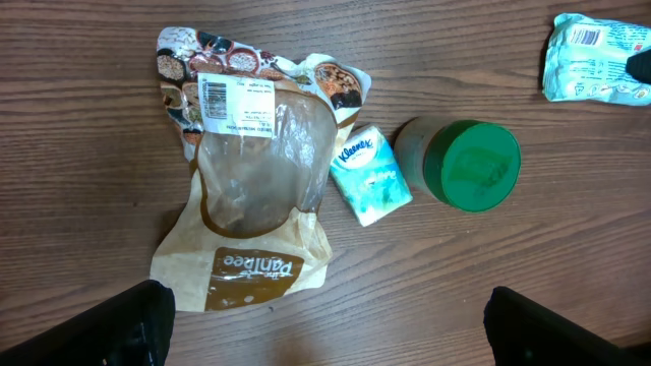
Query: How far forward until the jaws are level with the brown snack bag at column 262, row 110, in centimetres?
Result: The gripper's remaining advance to be level with the brown snack bag at column 262, row 110 is 14.9 cm.
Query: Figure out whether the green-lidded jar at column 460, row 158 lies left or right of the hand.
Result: Compared with the jaws, the green-lidded jar at column 460, row 158 is off to the right.
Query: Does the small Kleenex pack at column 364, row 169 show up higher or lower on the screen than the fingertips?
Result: The small Kleenex pack at column 364, row 169 is higher in the picture.
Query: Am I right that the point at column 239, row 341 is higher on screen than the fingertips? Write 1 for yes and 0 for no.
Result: 0.
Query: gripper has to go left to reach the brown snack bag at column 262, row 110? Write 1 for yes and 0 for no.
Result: 1
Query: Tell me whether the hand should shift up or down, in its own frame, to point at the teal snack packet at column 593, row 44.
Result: For pointing at the teal snack packet at column 593, row 44, the required vertical shift in the tool frame is up.
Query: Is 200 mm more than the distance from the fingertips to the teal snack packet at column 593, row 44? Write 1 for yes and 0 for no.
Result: 0
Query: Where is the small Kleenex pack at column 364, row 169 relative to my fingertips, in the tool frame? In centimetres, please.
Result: Using the gripper's own axes, the move from the fingertips to the small Kleenex pack at column 364, row 169 is 3.1 cm to the right, 3.8 cm down and 18.1 cm forward.
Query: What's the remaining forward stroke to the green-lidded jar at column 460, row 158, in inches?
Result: The green-lidded jar at column 460, row 158 lies ahead of the gripper tips, along the gripper axis, by 5.7 in.
